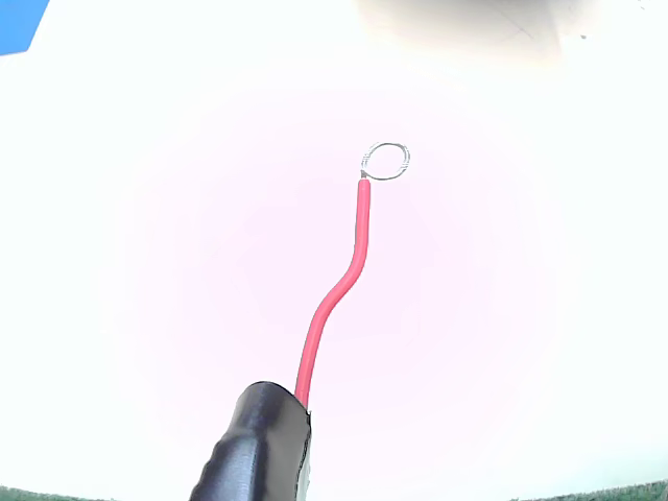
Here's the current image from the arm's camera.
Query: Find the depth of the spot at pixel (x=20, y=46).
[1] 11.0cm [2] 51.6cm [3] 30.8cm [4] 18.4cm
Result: 3
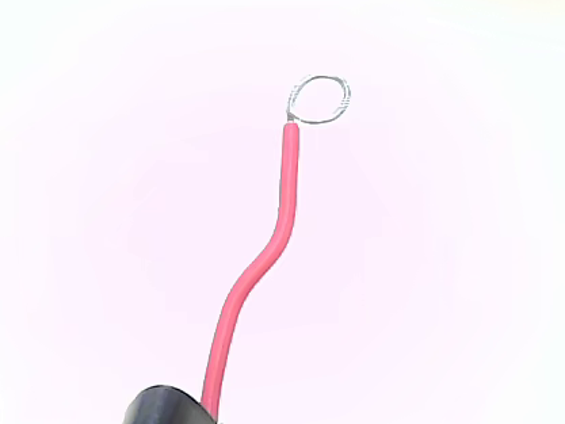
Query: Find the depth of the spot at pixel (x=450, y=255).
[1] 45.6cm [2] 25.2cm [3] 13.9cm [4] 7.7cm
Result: 2
